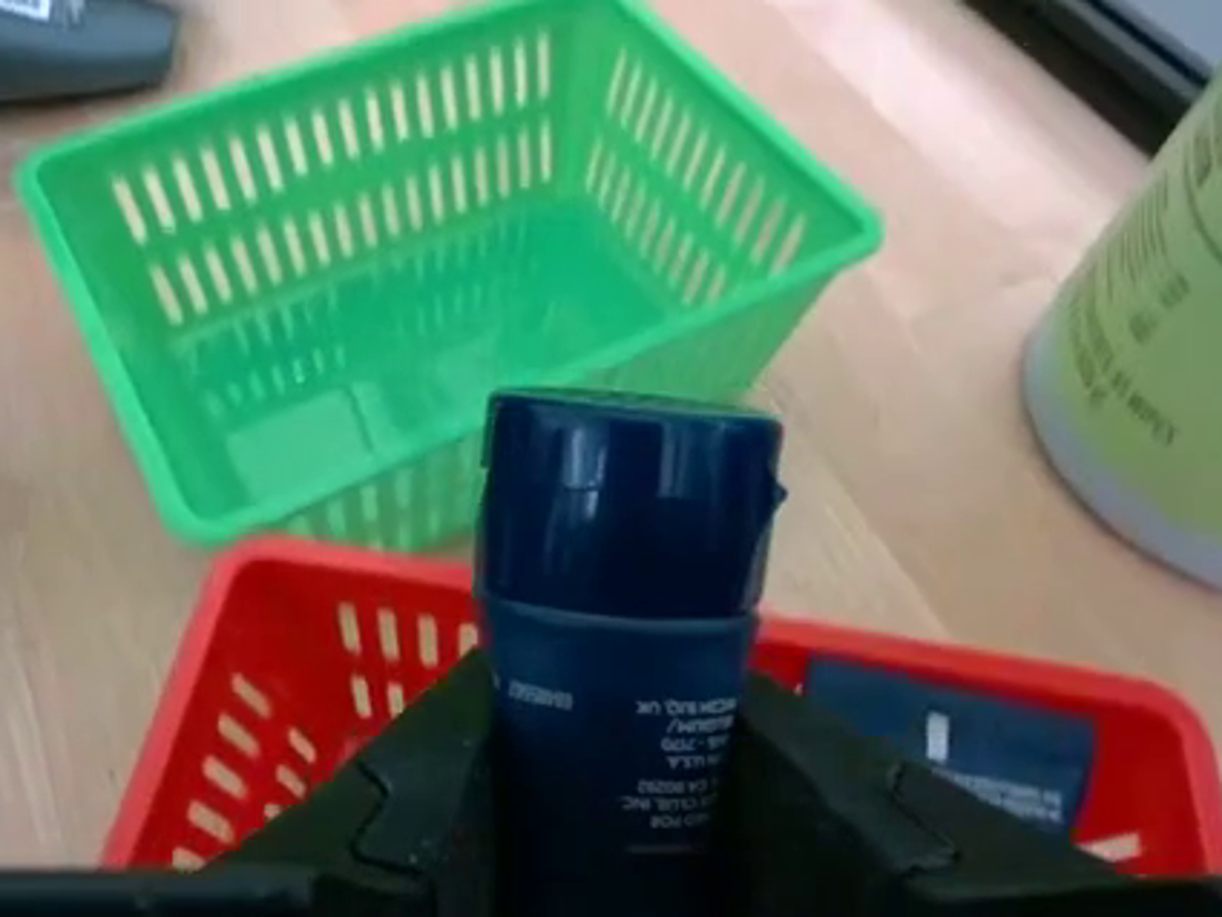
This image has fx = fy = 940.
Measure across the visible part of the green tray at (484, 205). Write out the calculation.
Physical size ≈ 14.4 cm
Edge pixels: (107, 388), (805, 155)
Size in pixels = √((805 - 107)² + (388 - 155)²) = 736 px
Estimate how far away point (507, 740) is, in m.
0.085
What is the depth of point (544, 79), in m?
0.239
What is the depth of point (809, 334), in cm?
24.1
